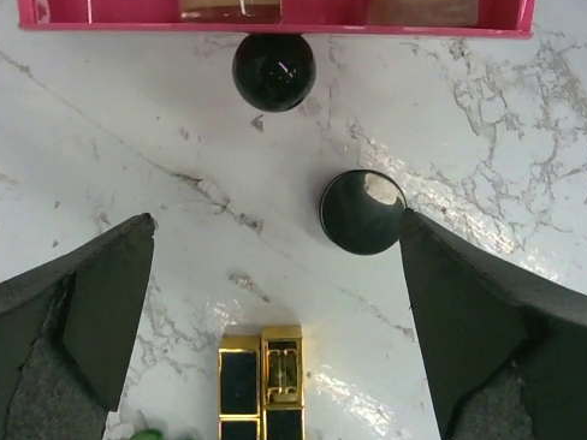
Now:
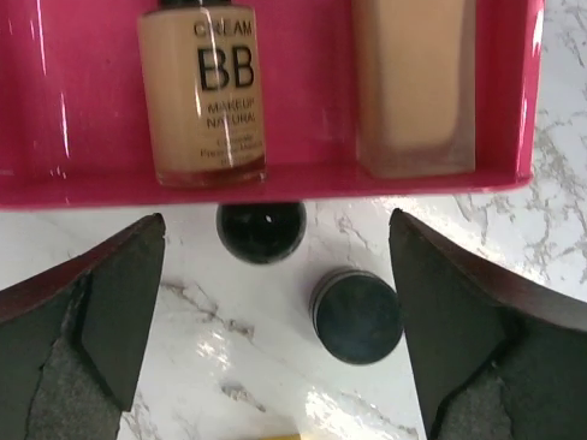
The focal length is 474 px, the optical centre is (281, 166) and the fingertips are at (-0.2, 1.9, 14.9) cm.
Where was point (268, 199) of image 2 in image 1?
[281, 32]
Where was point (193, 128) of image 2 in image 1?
out of view
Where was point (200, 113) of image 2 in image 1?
out of view
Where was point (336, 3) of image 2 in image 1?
out of view
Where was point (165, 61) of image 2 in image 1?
out of view
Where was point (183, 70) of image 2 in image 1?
out of view
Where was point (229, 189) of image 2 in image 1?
[246, 22]
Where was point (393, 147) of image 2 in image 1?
out of view
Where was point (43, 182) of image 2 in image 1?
[75, 20]
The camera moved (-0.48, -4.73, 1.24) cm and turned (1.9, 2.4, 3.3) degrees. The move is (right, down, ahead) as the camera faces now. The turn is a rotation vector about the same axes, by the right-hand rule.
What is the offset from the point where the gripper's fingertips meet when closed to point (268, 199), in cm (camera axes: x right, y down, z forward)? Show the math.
Same point in image 1: (281, 32)
Lens distortion: small
Corrected for the turn = (281, 32) rotated by (-1.9, -2.4, -3.3) degrees = (254, 49)
Disparity in y = 49 − 199 = -150 px
Pixels from centre = 49 − 166 = -117 px
Depth = (focal length × move down − pixels from centre × move ahead) / disparity = (474 × (-4.73) − (-117) × 1.24) / (-150) = (-2242.02 − (-145.08)) / (-150) = -2096.94 / (-150) = 14.0 cm
Right of the camera = (x − centre x) × depth / focal length = (268 − 281) × 14.0 / 474 = -0.4 cm
Down from the camera = (y − centre y) × depth / focal length = (199 − 166) × 14.0 / 474 = 1.0 cm
From the fingertips = (right, down, depth) − fingertips = (-0.4, 1.0, 14.0) − (-0.2, 1.9, 14.9) = (-0.2, -0.9, -0.9) cm
If I closed now, would that point be between the fingertips? maybe
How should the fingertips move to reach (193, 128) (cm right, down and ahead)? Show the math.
Same point in image 1: out of view, so can't triangulate
Depth by eye ≈ 13.7 cm
Right of the camera = (x − centre x) × depth / focal length = (193 − 281) × 13.7 / 474 = -2.5 cm
Down from the camera = (y − centre y) × depth / focal length = (128 − 166) × 13.7 / 474 = -1.1 cm
From the fingertips = (right, down, depth) − fingertips = (-2.5, -1.1, 13.7) − (-0.2, 1.9, 14.9) = (-2.3, -3.0, -1.2) cm
If I closed now, would that point be between the fingertips? no
